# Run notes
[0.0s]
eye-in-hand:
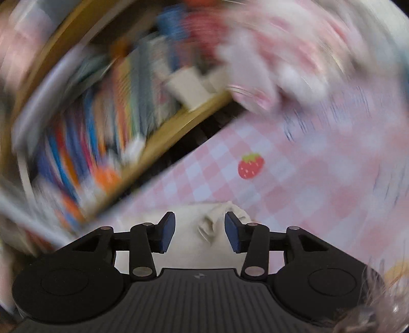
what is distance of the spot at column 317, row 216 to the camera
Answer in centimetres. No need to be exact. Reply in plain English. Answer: Maybe 15cm.
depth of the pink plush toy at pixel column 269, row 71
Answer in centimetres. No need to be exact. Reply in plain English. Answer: Maybe 21cm.
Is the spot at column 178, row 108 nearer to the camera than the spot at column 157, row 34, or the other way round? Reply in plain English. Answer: The spot at column 157, row 34, I think.
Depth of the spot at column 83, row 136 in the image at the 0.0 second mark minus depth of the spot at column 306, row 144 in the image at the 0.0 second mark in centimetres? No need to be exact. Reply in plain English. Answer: Looks like 18cm.
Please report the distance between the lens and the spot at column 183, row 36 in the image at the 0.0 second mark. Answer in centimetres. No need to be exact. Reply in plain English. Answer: Close to 29cm.
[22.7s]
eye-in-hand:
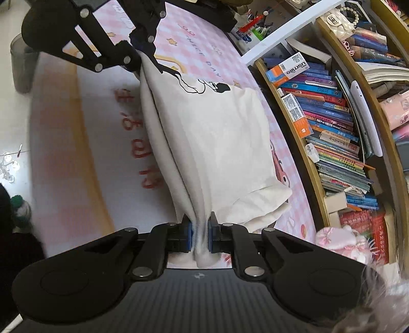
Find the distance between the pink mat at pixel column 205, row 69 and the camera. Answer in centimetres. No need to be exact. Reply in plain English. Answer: That's 37cm.
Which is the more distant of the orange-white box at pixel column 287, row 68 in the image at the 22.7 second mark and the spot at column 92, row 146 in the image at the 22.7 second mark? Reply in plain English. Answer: It would be the orange-white box at pixel column 287, row 68 in the image at the 22.7 second mark.
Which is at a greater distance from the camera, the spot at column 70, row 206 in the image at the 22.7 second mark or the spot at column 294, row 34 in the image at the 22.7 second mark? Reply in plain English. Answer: It would be the spot at column 294, row 34 in the image at the 22.7 second mark.
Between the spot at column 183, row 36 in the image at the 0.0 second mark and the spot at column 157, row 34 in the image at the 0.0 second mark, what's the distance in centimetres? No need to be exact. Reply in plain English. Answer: I get 5cm.
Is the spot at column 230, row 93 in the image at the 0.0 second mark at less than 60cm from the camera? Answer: yes
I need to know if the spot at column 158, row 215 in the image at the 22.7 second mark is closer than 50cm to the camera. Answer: yes
